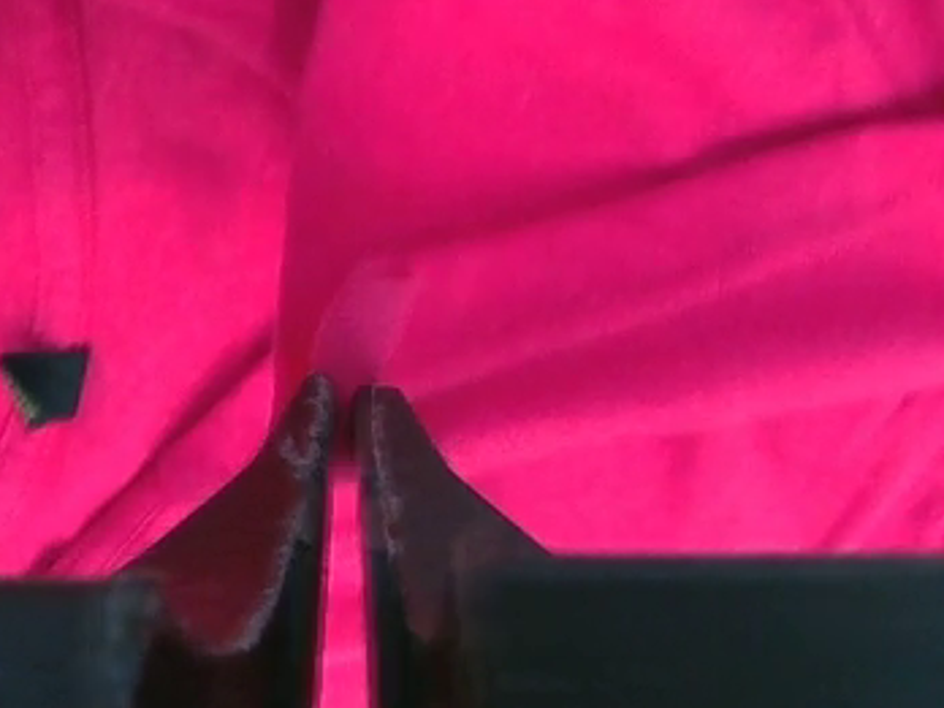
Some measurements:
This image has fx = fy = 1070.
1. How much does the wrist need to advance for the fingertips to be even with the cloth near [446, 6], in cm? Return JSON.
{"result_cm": 7.2}
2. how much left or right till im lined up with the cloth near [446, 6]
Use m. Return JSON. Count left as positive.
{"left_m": -0.016}
